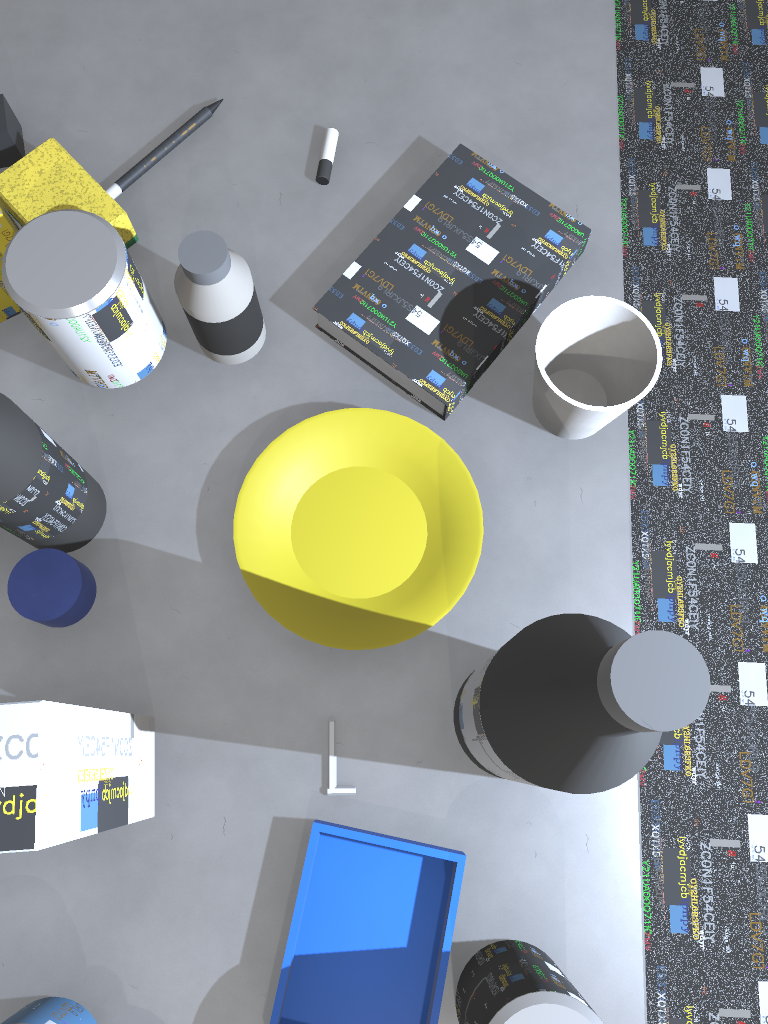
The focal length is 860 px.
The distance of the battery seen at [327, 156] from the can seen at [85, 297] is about 24.1 centimeters.
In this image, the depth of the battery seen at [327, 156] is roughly 64.9 centimeters.
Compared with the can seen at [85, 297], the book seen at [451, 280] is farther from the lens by 9.6 centimeters.
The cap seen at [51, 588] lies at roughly 54.1 centimeters from the camera.
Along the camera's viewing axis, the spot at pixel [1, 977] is 50.9 centimeters out.
